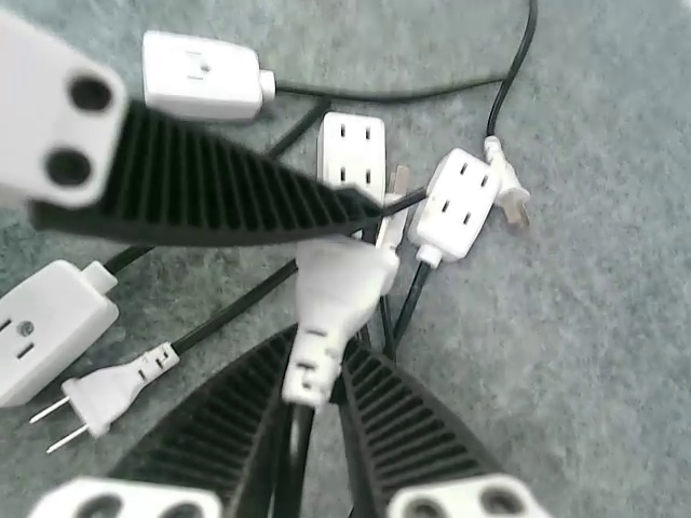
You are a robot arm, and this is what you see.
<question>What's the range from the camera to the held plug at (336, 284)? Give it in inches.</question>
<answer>4.6 inches.</answer>
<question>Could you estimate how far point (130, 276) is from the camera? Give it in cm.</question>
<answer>20.4 centimetres.</answer>
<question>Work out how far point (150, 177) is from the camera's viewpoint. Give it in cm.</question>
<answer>8.5 centimetres.</answer>
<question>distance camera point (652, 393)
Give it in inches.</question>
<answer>10.0 inches.</answer>
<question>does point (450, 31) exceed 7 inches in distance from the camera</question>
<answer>Yep.</answer>
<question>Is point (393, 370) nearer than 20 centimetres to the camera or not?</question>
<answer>Yep.</answer>
